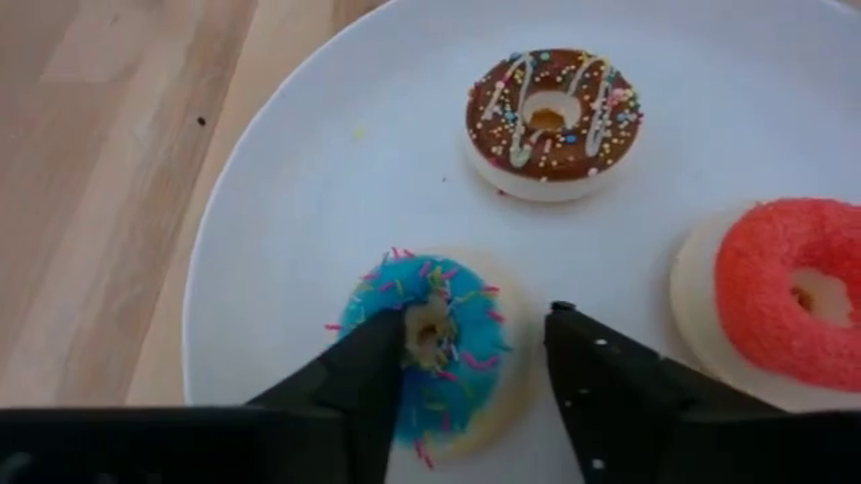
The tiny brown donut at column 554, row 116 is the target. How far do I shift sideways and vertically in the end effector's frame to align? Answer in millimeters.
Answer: Right 19mm and up 48mm.
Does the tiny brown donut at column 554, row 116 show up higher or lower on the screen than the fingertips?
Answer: Higher.
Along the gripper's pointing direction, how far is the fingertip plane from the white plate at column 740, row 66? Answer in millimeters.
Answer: 25mm.
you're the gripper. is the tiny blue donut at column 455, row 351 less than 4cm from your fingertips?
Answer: Yes.
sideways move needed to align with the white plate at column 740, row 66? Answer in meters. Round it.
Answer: Right 0.07m.
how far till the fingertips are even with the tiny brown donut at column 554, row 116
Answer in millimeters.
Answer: 16mm.
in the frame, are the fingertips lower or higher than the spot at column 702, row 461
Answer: Higher.
